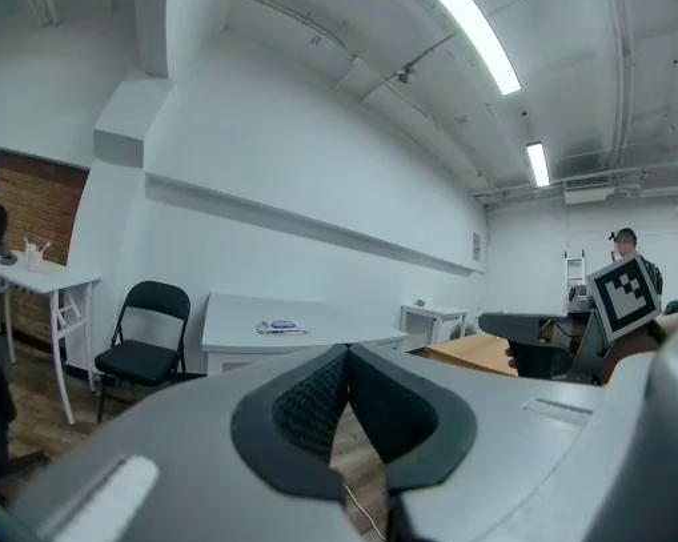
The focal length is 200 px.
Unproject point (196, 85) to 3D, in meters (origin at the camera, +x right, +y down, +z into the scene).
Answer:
(-1.119, -1.366, 0.965)

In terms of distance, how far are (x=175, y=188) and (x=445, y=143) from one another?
322.7cm

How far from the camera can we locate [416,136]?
231.3 centimetres

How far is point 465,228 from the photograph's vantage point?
3.28 m

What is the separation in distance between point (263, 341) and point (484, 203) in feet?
16.70

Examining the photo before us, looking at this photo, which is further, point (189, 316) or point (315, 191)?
point (315, 191)

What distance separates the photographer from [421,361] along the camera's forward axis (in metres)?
0.08

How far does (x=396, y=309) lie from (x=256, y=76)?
2865mm

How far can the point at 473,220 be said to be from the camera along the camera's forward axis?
3523 millimetres

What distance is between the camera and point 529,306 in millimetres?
3128

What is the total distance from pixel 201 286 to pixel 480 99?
350.7cm

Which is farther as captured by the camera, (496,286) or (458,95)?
(496,286)

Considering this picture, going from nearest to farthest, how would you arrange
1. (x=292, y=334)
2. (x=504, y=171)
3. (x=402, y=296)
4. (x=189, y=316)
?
(x=292, y=334) → (x=189, y=316) → (x=402, y=296) → (x=504, y=171)

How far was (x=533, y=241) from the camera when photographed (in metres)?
3.12

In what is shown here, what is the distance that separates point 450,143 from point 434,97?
64.7 cm

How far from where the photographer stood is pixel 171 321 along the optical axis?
116.6 cm

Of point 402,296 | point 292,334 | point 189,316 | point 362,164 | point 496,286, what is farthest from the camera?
point 496,286

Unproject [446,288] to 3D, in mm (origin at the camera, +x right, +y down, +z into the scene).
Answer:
(1803, 321, 3125)

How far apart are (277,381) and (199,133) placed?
5.625ft

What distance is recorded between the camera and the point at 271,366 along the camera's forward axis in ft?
0.28

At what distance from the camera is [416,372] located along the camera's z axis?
2.98 inches

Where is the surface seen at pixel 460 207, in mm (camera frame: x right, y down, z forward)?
(2200, -1125, 3160)

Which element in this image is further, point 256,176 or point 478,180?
point 478,180
